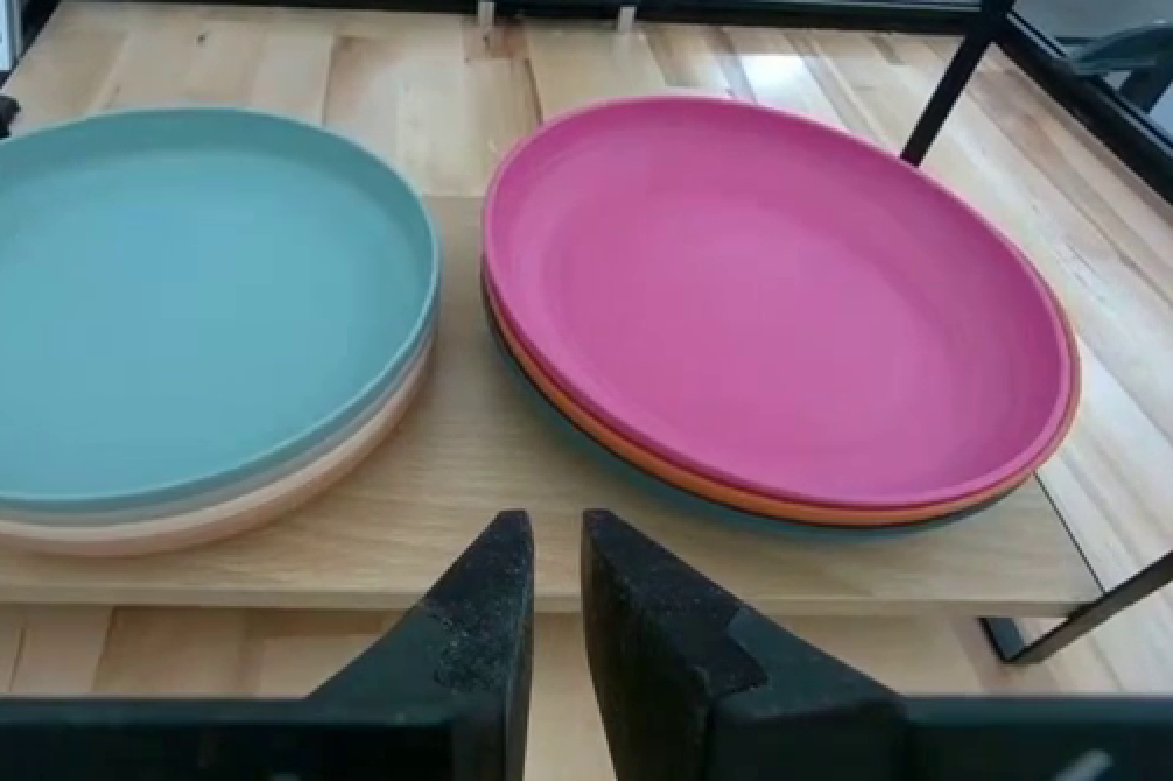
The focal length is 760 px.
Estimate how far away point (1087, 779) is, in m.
0.036
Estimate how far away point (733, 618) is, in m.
0.072
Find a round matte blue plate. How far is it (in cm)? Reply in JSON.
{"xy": [115, 313], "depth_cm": 25.8}
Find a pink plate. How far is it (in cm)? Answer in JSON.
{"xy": [759, 290], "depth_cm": 28.2}
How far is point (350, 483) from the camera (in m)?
0.239
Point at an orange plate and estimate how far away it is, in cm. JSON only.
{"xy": [831, 516], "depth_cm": 20.1}
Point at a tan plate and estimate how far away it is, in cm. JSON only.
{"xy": [152, 535], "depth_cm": 19.6}
